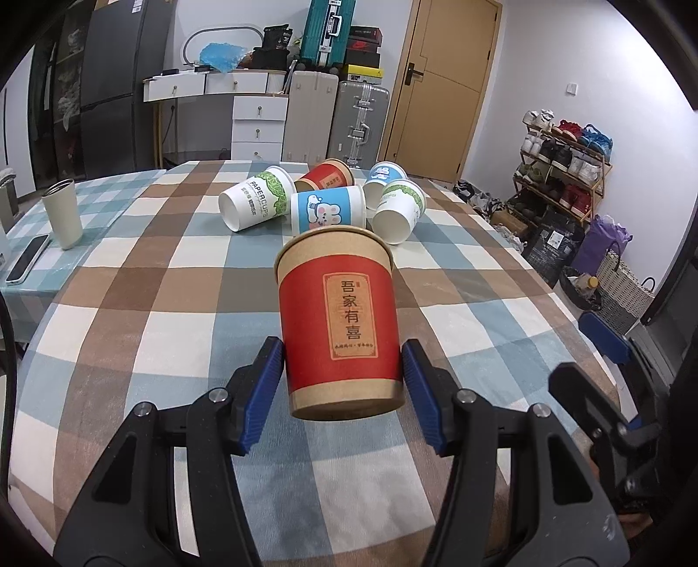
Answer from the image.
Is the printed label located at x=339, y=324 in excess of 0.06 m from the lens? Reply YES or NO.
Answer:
YES
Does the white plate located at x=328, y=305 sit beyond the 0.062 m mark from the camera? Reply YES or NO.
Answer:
white plate not found
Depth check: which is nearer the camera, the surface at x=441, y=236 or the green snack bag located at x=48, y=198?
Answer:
not visible
